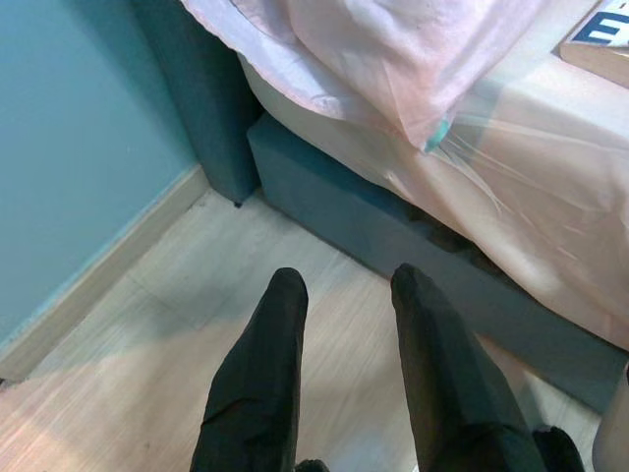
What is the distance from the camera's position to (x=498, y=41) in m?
0.23

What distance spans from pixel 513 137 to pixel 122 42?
416 millimetres

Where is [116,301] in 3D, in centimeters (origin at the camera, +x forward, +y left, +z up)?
(64.4, 32.4, -10.7)

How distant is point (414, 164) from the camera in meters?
0.35

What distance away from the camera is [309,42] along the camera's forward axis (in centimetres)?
28.2

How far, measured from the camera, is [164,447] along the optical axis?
552mm

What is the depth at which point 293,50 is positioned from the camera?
0.29m

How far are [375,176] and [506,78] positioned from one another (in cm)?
16.8

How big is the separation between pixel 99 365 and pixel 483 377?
0.67m

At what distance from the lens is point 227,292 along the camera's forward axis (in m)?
0.65

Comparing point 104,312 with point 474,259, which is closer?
point 474,259

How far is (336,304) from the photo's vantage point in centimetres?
63.1

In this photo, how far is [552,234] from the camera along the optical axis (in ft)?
1.05

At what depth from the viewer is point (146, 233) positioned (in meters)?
0.67

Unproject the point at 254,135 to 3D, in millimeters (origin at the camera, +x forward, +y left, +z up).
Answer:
(516, 82, 127)

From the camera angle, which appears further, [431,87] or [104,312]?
[104,312]

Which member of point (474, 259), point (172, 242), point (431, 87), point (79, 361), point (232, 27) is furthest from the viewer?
point (172, 242)

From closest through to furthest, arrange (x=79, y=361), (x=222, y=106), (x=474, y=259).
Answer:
(x=474, y=259)
(x=222, y=106)
(x=79, y=361)

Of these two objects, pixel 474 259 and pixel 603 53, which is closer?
pixel 603 53

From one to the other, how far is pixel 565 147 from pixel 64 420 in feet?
2.24

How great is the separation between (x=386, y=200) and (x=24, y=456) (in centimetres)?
59.2

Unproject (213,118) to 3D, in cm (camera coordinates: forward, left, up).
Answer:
(52.0, 13.5, 15.0)

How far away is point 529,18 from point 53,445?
717 mm
